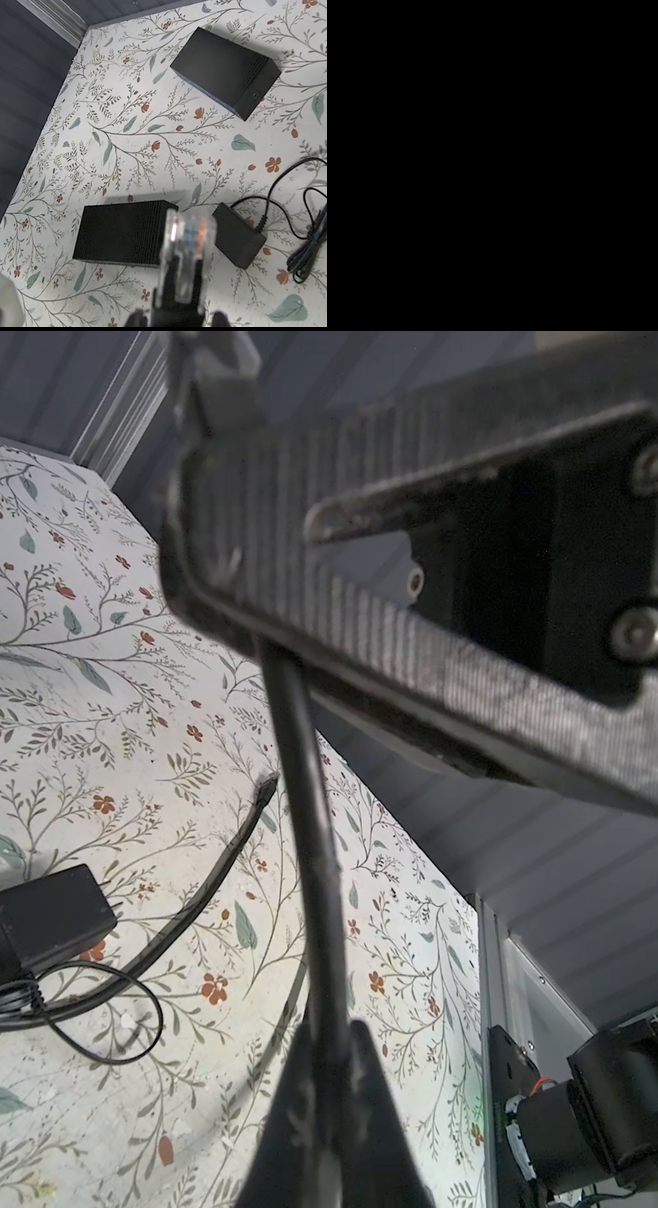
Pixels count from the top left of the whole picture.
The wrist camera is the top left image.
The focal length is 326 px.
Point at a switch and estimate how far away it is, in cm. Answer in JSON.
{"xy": [224, 71], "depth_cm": 38.8}
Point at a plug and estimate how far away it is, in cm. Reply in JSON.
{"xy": [189, 247], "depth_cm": 7.8}
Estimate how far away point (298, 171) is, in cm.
31.4
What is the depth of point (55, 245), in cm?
49.3
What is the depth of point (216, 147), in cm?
38.5
